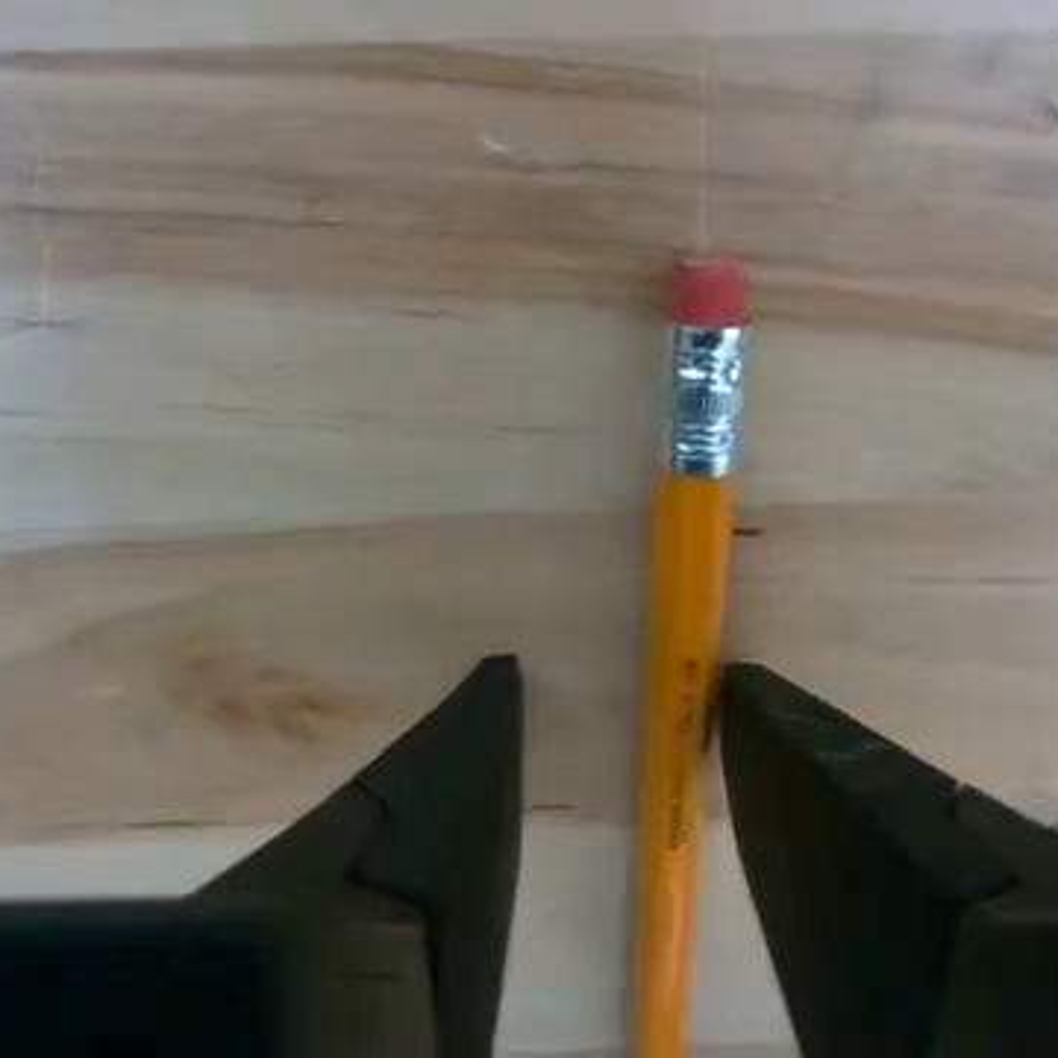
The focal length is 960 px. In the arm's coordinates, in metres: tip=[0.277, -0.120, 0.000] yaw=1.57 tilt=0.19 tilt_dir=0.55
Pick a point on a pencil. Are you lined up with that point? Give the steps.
Pencil: at (692, 527)
Spot straight below the gripper: (629, 706)
Offset right in the picture ≈ 0.004 m
Offset up in the picture ≈ 0.026 m
Picture right, in the arm's axes = (cos(yaw), sin(yaw)) = (cos(1.57), sin(1.57)) = (0.001, 1.000)
Picture up, in the arm's axes = (-sin(yaw), cos(yaw)) = (-1.000, 0.001)
Move = offset right * picture right + offset up * picture up = 0.004 * (0.001, 1.000) + 0.026 * (-1.000, 0.001) = (-0.026, 0.004) m
Goal = tip + move = (0.277, -0.120) + (-0.026, 0.004) = (0.251, -0.116) m
Distance to move = sqrt((-0.026)^2 + 0.004^2) = 0.026 m
Lined up (within 0.02 m)? 0.026 >= 0.02, so no
